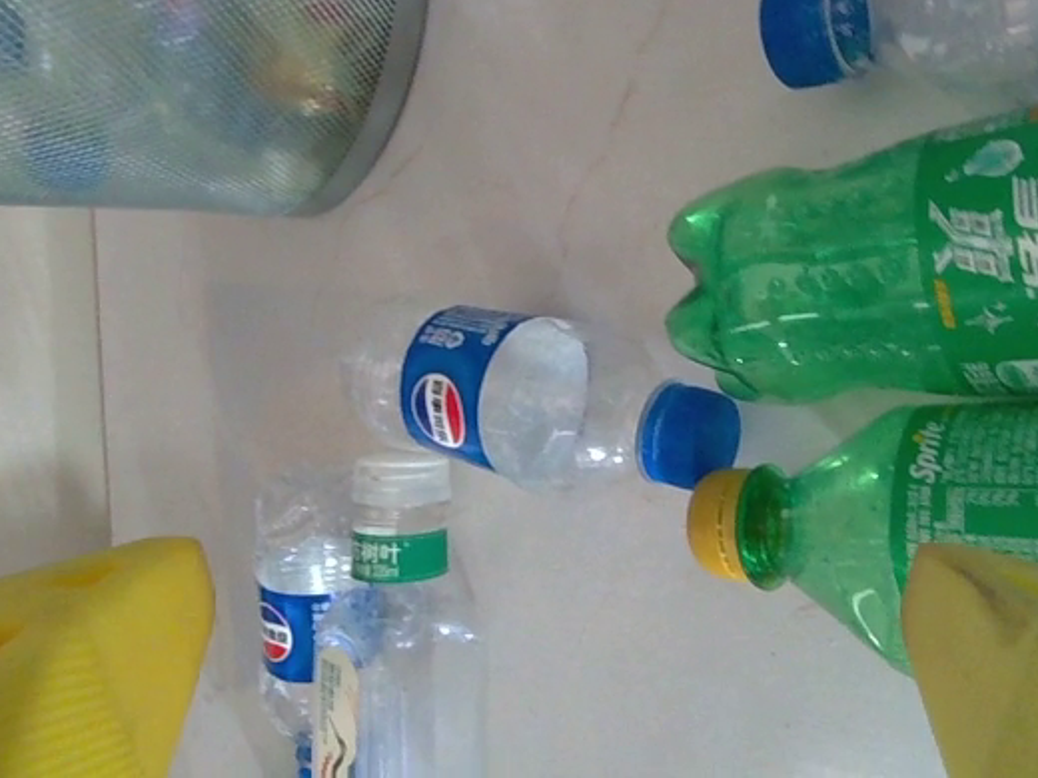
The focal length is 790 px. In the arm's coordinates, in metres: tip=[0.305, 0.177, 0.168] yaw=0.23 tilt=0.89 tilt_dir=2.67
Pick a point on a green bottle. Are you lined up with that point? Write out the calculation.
Green bottle: at (993, 258)
Where the gripper would land if lowered vertically: (880, 478)
Error right in the picture ~ 0.024 m
Error up in the picture ~ 0.045 m
Picture right, in the arm's axes = (cos(yaw), sin(yaw)) = (cos(0.23), sin(0.23)) = (0.974, 0.228)
Picture up, in the arm's axes = (-sin(yaw), cos(yaw)) = (-0.228, 0.974)
Move = error right * picture right + error up * picture up = 0.024 * (0.974, 0.228) + 0.045 * (-0.228, 0.974) = (0.013, 0.049) m
New position = tip + move = (0.305, 0.177) + (0.013, 0.049) = (0.318, 0.226) m
Length of the move = sqrt(0.013**2 + 0.049**2) = 0.051 m
Lined up (within 0.02 m)? 0.051 >= 0.02, so no
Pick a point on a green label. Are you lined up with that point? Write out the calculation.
Green label: at (979, 467)
Where the gripper would land if lowered vertically: (880, 478)
Error right in the picture ~ 0.019 m
Error up in the picture ~ 0.005 m
Picture right, in the arm's axes = (cos(yaw), sin(yaw)) = (cos(0.23), sin(0.23)) = (0.974, 0.228)
Picture up, in the arm's axes = (-sin(yaw), cos(yaw)) = (-0.228, 0.974)
Move = error right * picture right + error up * picture up = 0.019 * (0.974, 0.228) + 0.005 * (-0.228, 0.974) = (0.017, 0.009) m
New position = tip + move = (0.305, 0.177) + (0.017, 0.009) = (0.322, 0.186) m
Length of the move = sqrt(0.017**2 + 0.009**2) = 0.019 m
Lined up (within 0.02 m)? 0.019 < 0.02, so yes
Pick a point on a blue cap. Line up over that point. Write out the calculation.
Blue cap: at (691, 427)
Where the gripper would land if lowered vertically: (880, 478)
Error right in the picture ~ -0.060 m
Error up in the picture ~ 0.005 m
Picture right, in the arm's axes = (cos(yaw), sin(yaw)) = (cos(0.23), sin(0.23)) = (0.974, 0.228)
Picture up, in the arm's axes = (-sin(yaw), cos(yaw)) = (-0.228, 0.974)
Move = error right * picture right + error up * picture up = -0.060 * (0.974, 0.228) + 0.005 * (-0.228, 0.974) = (-0.060, -0.009) m
New position = tip + move = (0.305, 0.177) + (-0.060, -0.009) = (0.245, 0.168) m
Length of the move = sqrt((-0.060)**2 + (-0.009)**2) = 0.061 m
Lined up already (within 0.02 m)? 0.061 >= 0.02, so no
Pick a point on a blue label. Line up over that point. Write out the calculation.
Blue label: at (456, 344)
Where the gripper would land if lowered vertically: (880, 478)
Error right in the picture ~ -0.144 m
Error up in the picture ~ 0.029 m
Picture right, in the arm's axes = (cos(yaw), sin(yaw)) = (cos(0.23), sin(0.23)) = (0.974, 0.228)
Picture up, in the arm's axes = (-sin(yaw), cos(yaw)) = (-0.228, 0.974)
Move = error right * picture right + error up * picture up = -0.144 * (0.974, 0.228) + 0.029 * (-0.228, 0.974) = (-0.147, -0.005) m
New position = tip + move = (0.305, 0.177) + (-0.147, -0.005) = (0.158, 0.172) m
Length of the move = sqrt((-0.147)**2 + (-0.005)**2) = 0.147 m
Lined up already (within 0.02 m)? 0.147 >= 0.02, so no
